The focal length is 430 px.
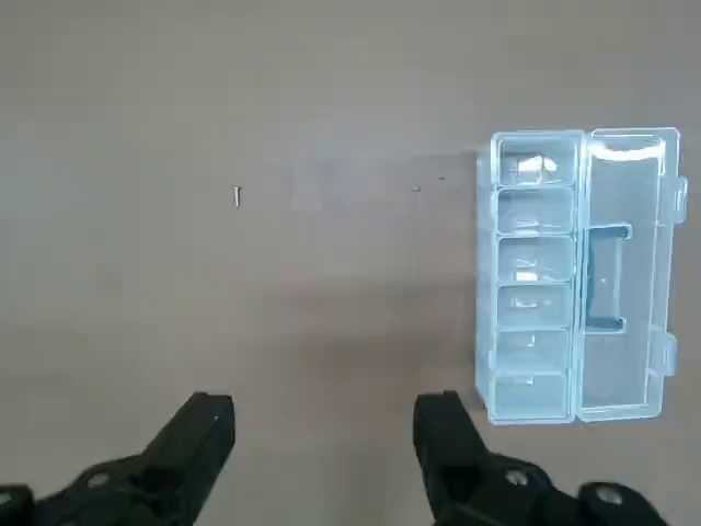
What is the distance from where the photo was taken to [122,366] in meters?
0.627

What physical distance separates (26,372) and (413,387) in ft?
1.902

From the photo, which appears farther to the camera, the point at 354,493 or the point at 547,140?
the point at 354,493

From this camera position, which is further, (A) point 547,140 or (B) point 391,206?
(B) point 391,206

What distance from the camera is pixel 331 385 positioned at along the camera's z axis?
62.4 centimetres

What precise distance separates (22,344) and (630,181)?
2.979 feet

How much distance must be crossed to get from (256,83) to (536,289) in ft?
1.539

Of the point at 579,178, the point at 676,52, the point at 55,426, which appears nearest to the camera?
the point at 579,178

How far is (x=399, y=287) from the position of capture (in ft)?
1.982

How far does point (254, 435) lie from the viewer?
63.7 cm

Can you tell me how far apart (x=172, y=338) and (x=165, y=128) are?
298 millimetres

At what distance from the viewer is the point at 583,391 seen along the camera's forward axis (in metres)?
0.583

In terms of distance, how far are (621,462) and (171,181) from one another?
782 mm

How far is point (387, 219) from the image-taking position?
1.944 feet

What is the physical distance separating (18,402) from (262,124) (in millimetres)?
559

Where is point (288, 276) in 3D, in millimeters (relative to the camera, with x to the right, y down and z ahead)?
(-93, 13, 606)

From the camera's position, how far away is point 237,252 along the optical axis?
60.3 centimetres

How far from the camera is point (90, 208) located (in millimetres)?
599

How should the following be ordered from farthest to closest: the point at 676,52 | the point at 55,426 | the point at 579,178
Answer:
the point at 55,426, the point at 676,52, the point at 579,178

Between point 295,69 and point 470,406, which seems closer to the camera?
point 295,69

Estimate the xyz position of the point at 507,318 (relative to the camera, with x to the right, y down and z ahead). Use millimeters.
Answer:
(212, 70, 584)

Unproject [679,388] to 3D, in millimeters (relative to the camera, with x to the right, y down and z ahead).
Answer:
(479, 178, 618)

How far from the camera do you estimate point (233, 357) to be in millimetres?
622
